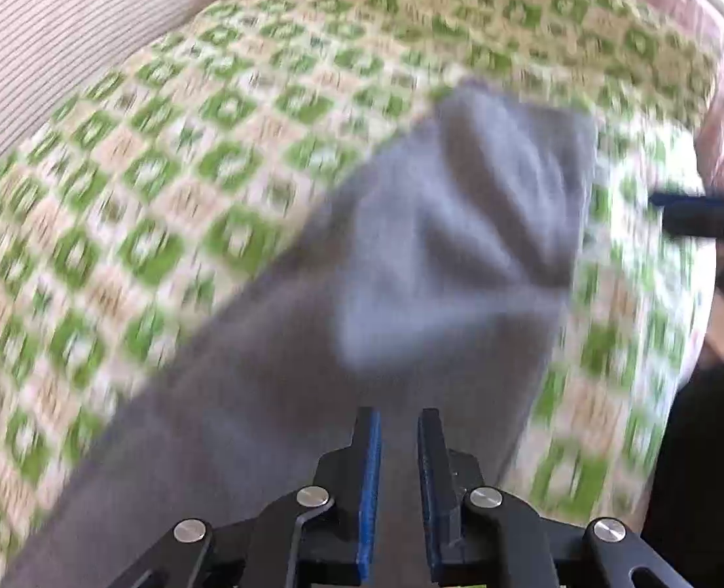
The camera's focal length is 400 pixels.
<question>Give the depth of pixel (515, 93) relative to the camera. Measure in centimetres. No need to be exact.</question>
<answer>32 cm.</answer>
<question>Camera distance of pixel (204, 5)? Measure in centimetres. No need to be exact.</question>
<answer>40 cm.</answer>
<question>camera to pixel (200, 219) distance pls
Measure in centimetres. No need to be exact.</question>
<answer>26 cm.</answer>
